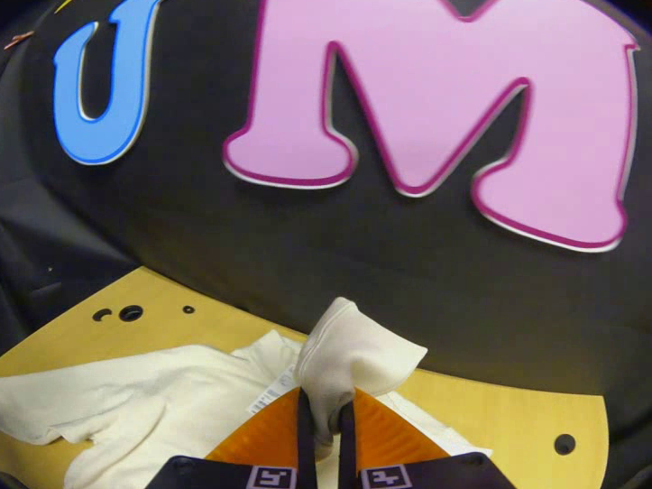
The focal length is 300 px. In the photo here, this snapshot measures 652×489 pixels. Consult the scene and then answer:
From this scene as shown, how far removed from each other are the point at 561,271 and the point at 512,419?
315mm

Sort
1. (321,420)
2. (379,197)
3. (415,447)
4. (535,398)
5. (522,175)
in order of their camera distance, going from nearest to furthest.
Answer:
1. (415,447)
2. (321,420)
3. (522,175)
4. (379,197)
5. (535,398)

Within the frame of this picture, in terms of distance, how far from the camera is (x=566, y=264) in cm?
20.6

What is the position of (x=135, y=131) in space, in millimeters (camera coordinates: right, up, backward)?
(-225, 158, -268)

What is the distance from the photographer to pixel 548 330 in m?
0.265

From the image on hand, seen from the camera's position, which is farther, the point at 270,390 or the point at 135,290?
the point at 135,290

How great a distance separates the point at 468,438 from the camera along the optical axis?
293mm

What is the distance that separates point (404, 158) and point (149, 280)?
626mm

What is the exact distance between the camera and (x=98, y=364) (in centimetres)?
34.5

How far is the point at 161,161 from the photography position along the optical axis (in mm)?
296

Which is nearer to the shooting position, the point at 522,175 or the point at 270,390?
the point at 522,175

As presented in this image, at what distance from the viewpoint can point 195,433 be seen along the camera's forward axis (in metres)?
0.267

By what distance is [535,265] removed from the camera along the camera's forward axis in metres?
0.222

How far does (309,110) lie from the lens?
0.674 ft

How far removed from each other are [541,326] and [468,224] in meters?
0.193

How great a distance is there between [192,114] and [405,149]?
0.680ft

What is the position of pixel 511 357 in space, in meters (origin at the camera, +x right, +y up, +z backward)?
(0.267, -0.177, -0.322)

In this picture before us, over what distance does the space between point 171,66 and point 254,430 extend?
1.106ft

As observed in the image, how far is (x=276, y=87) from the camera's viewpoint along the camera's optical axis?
0.200 meters

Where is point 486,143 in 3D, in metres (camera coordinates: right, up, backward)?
(0.117, 0.085, -0.178)

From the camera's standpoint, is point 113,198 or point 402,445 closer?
point 402,445

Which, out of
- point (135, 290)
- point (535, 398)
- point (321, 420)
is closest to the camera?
point (321, 420)

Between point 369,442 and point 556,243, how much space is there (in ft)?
0.774
